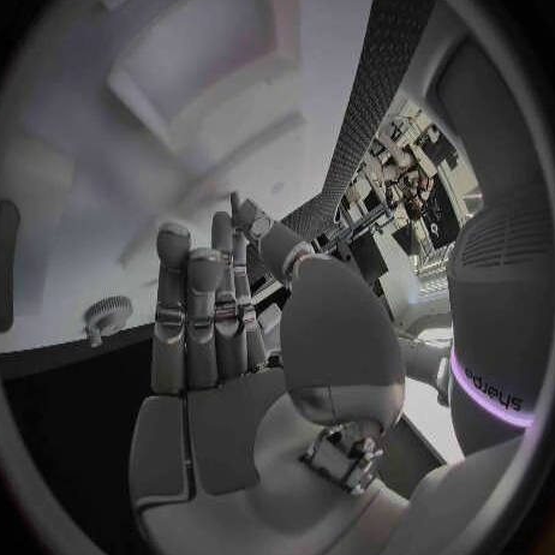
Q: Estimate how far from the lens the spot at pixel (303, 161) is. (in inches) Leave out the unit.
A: 5.8
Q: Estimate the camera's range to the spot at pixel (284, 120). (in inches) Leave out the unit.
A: 3.6
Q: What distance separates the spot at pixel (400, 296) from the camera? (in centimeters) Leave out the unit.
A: 315.4
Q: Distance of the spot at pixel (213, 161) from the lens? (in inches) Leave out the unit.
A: 3.5
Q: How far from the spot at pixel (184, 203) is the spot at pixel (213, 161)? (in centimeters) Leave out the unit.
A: 3.5
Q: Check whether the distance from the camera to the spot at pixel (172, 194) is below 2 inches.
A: No
